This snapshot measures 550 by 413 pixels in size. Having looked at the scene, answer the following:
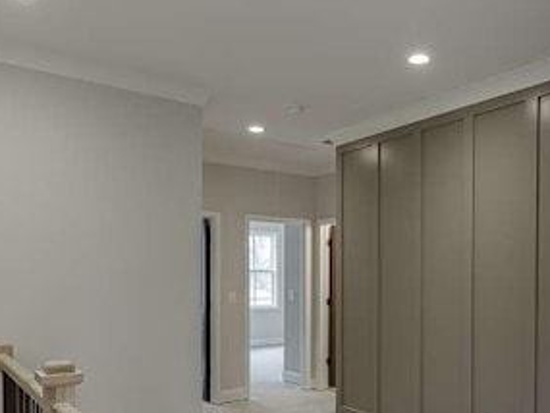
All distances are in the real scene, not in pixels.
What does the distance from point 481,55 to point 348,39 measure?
790mm

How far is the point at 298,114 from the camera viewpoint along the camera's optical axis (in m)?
4.70

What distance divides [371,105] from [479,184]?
1048 mm

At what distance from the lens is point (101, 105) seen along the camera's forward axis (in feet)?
12.7

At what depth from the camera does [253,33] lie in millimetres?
3217

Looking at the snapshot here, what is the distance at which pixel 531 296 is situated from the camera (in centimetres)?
337

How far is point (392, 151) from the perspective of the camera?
4.60m

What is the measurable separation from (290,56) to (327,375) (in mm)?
4367

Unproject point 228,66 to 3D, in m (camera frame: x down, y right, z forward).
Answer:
(-0.81, -0.25, 3.72)

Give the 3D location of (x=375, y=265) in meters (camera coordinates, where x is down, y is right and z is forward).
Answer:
(0.48, 0.83, 4.68)

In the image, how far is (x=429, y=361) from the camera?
4.07 m

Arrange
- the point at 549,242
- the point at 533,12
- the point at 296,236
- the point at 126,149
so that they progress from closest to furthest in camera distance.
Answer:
the point at 533,12
the point at 549,242
the point at 126,149
the point at 296,236

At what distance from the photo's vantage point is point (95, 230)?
3.75 metres

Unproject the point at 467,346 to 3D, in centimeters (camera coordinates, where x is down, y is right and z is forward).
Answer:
(95, 132, 376)

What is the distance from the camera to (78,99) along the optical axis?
12.5ft

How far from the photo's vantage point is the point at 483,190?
379 cm

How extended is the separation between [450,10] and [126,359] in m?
2.74

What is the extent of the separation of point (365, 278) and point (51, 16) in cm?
286

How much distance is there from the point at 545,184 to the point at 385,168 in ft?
4.94

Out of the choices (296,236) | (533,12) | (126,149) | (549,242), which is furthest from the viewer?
(296,236)

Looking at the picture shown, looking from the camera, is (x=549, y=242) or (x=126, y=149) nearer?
(x=549, y=242)

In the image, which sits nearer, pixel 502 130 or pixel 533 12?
pixel 533 12
